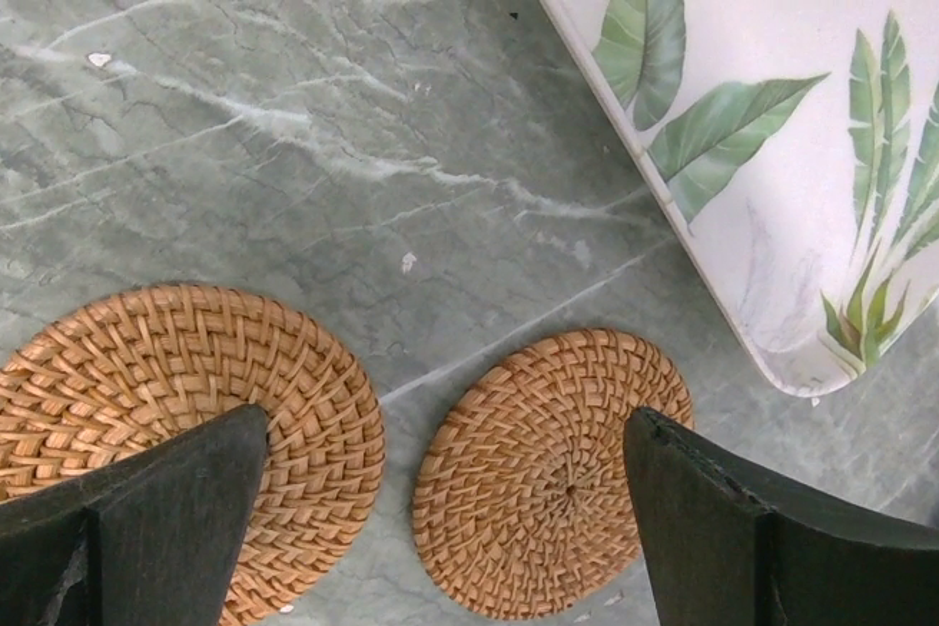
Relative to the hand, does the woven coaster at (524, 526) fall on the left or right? In this image, the woven coaster at (524, 526) sits on the gripper's right.
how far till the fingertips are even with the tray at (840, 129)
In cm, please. Measured along the approach axis, the fingertips are short of the tray at (840, 129) by 10 cm.
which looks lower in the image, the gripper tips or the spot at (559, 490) In the image, the spot at (559, 490) appears lower than the gripper tips.
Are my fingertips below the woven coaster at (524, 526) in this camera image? No.
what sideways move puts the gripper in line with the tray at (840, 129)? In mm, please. Measured sideways from the fingers, the position of the tray at (840, 129) is 129 mm to the right.
